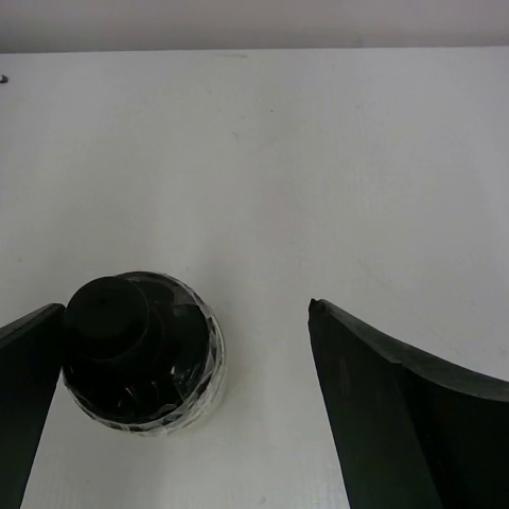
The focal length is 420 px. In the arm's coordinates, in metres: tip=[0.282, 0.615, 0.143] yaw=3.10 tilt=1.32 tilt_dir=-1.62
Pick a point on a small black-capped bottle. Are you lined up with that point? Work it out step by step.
Small black-capped bottle: at (144, 344)
Where the gripper would land if lowered vertically: (195, 370)
Error right in the picture ≈ -0.010 m
Error up in the picture ≈ -0.018 m (measured parallel to the ground, though from here the point appears above the landing spot)
Picture right, in the arm's axes = (cos(yaw), sin(yaw)) = (cos(3.10), sin(3.10)) = (-0.999, 0.042)
Picture up, in the arm's axes = (-sin(yaw), cos(yaw)) = (-0.042, -0.999)
Move = error right × picture right + error up × picture up = -0.010 × (-0.999, 0.042) + (-0.018) × (-0.042, -0.999) = (0.011, 0.018) m
Goal = tip + move = (0.282, 0.615) + (0.011, 0.018) = (0.293, 0.633) m
Length of the move = √(0.011² + 0.018²) = 0.021 m
Lined up (within 0.02 m)? 0.021 ≥ 0.02, so no
